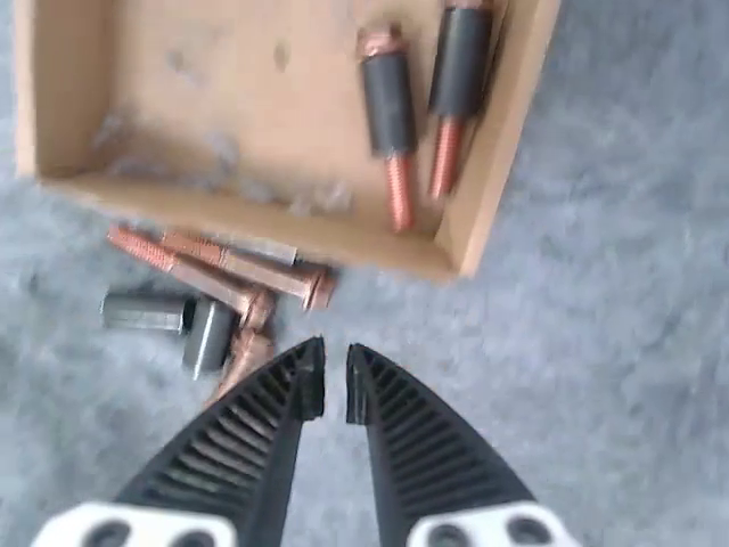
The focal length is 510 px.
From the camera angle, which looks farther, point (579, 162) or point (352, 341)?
point (352, 341)

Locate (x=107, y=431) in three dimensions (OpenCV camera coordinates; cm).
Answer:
(-12.8, 7.5, 24.7)

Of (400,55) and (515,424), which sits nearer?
(400,55)

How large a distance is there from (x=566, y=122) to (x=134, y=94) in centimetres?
16.6

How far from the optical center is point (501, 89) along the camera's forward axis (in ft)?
0.569

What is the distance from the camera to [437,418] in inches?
4.07

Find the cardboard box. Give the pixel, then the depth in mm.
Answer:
(68, 103), 188 mm

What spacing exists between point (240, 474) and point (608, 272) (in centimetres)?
17.4

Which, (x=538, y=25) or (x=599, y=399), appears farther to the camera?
(x=599, y=399)

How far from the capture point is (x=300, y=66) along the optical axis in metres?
0.193

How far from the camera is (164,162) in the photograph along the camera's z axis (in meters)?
0.208

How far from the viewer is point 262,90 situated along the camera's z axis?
0.644ft

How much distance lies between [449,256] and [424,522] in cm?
12.5

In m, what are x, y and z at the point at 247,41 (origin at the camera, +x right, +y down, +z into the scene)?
(-0.047, -0.086, 0.191)

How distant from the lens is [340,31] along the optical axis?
0.188 meters

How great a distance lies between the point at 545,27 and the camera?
0.155 meters

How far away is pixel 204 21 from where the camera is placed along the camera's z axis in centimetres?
19.0

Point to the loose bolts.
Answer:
(245, 266)

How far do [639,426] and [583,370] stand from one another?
0.123 feet
